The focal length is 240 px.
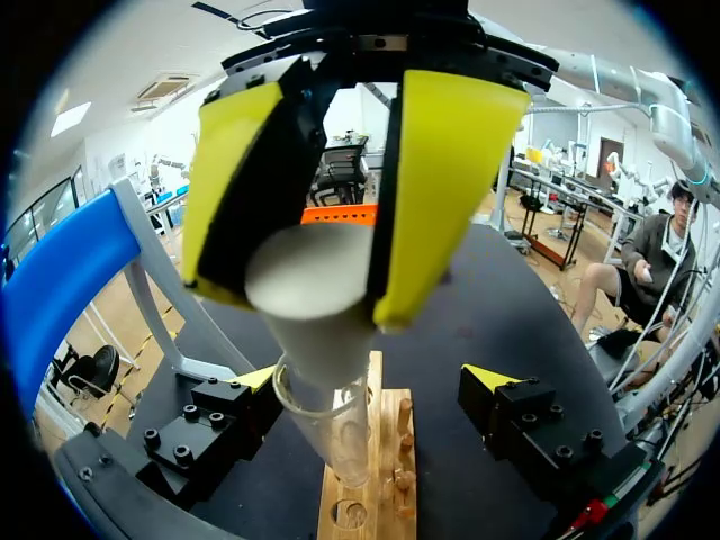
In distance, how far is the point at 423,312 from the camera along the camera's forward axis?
36.0cm

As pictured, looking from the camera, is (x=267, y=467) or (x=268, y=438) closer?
(x=267, y=467)

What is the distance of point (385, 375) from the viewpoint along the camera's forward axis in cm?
27.4

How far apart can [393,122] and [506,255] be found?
0.526m

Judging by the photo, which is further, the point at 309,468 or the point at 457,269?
the point at 457,269

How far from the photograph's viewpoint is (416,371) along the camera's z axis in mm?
275

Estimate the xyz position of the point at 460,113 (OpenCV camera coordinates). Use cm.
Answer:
(3.0, -5.6, 6.0)

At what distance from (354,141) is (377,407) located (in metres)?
3.832

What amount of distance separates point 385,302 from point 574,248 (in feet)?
8.353

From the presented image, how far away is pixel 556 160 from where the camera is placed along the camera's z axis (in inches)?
111.68

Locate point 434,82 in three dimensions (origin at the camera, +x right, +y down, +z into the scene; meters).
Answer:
(0.023, -0.071, 0.060)

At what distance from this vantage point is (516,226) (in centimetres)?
256.0

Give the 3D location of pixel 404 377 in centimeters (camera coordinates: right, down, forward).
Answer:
(4.0, 11.5, 26.9)

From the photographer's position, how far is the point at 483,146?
60 millimetres

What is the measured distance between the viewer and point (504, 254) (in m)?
0.493

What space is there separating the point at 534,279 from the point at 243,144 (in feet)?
1.715

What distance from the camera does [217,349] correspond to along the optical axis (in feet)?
0.670

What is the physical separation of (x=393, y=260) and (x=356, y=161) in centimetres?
259.7

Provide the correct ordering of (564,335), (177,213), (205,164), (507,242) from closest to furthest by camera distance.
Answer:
(205,164)
(564,335)
(507,242)
(177,213)

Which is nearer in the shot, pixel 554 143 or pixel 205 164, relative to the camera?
pixel 205 164

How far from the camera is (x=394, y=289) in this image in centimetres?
6.0

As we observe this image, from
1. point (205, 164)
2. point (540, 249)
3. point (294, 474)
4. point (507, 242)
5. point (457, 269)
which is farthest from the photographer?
point (540, 249)

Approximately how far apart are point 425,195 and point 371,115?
5.079m
